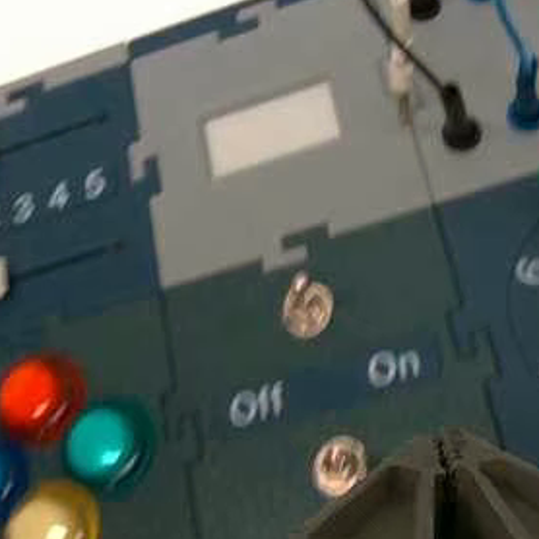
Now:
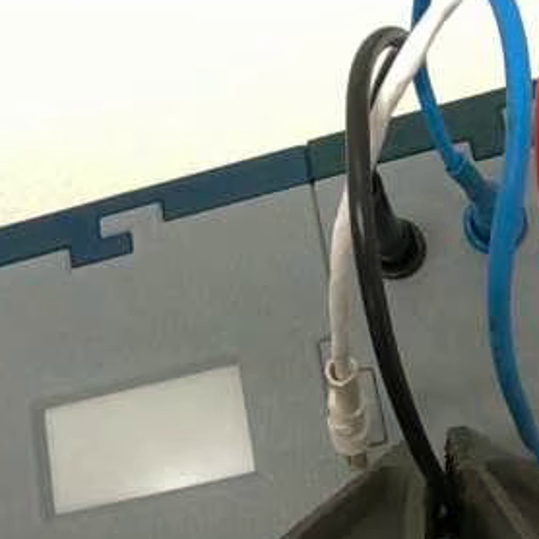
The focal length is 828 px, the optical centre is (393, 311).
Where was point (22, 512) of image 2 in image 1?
[192, 179]
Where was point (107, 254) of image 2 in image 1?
[242, 31]
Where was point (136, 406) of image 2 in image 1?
[264, 110]
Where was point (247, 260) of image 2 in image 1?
[330, 24]
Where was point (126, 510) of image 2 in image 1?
[260, 168]
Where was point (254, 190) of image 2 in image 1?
out of view
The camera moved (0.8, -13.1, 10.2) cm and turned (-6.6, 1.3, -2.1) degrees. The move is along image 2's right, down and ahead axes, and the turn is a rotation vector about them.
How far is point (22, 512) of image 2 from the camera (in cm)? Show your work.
In image 1: (192, 179)
Lens distortion: small
Without the rotation = (192, 179) rotated by (6.6, -1.3, 2.1) degrees = (173, 70)
Shift in y = 70 − 512 = -442 px
Pixels from centre = 70 − 311 = -241 px
Depth = (focal length × move down − pixels from centre × move ahead) ÷ shift = (828 × (-13.1) − (-241) × 10.2) ÷ (-442) = (-10846.8 − (-2458.2)) ÷ (-442) = -8388.6 ÷ (-442) = 19.0 cm
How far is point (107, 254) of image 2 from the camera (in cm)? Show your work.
In image 1: (242, 31)
Lens distortion: small
Without the rotation = (242, 31) rotated by (6.6, -1.3, 2.1) degrees = (227, -88)
Shift in y = -88 − 254 = -342 px
Pixels from centre = -88 − 311 = -399 px
Depth = (focal length × move down − pixels from centre × move ahead) ÷ shift = (828 × (-13.1) − (-399) × 10.2) ÷ (-342) = (-10846.8 − (-4069.8)) ÷ (-342) = -6777 ÷ (-342) = 19.8 cm
